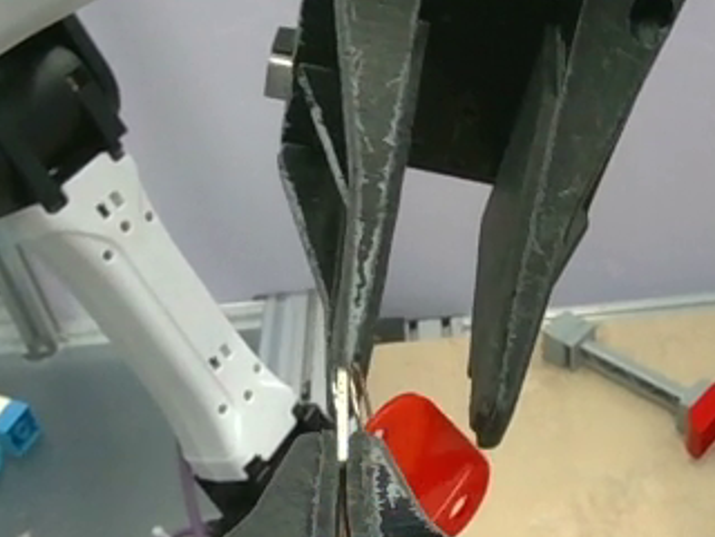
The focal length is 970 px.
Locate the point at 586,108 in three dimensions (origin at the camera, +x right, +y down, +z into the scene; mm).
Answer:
(41, -28, 174)

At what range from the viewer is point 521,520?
68.4 centimetres

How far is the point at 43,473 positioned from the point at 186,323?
320 millimetres

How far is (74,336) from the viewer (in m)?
0.897

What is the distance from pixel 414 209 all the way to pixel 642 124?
0.653 feet

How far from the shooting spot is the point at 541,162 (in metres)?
0.174

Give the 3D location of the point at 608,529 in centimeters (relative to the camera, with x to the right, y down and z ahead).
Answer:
(17.6, 18.3, 66.9)

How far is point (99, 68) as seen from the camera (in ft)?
1.609

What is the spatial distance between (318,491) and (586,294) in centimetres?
80.6

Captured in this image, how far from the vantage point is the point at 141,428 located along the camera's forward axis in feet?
2.625

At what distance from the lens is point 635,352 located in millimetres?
796

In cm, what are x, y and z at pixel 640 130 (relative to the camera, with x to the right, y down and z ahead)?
(22.8, -11.0, 79.3)

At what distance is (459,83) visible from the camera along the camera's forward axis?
0.702 feet

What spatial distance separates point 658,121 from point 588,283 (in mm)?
165

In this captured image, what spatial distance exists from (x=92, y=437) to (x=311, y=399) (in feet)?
0.607

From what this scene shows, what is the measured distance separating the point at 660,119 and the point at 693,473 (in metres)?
0.282

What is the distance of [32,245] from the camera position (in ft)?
1.651

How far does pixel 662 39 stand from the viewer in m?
0.175
